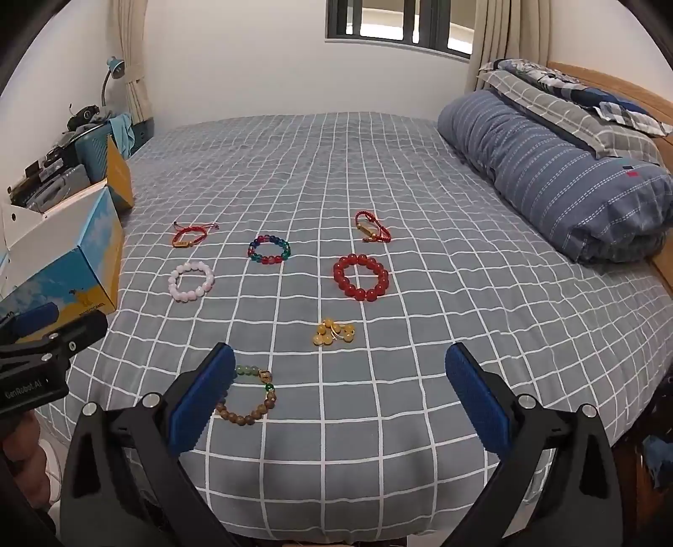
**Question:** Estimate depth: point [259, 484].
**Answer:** Estimated at 14.6 cm.

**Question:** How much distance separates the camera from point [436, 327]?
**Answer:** 27.6 cm.

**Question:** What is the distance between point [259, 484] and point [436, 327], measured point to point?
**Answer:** Somewhere around 23.9 cm.

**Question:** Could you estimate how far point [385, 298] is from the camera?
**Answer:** Maybe 30.7 cm.

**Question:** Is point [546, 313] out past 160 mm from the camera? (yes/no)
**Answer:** yes

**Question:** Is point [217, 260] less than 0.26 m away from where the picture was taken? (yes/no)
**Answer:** no

